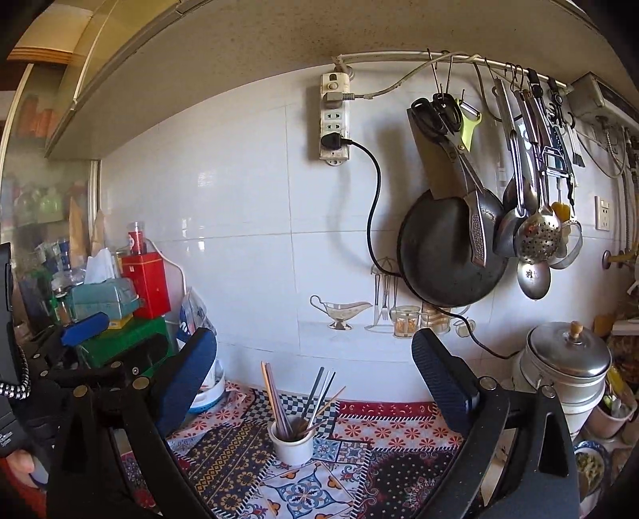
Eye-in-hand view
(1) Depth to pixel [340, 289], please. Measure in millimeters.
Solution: 516 mm
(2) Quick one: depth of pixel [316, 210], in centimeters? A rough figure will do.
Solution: 50 cm
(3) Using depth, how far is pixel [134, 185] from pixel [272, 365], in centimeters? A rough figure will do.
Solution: 73 cm
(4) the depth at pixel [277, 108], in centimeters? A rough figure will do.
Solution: 47 cm
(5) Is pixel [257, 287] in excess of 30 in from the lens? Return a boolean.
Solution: False
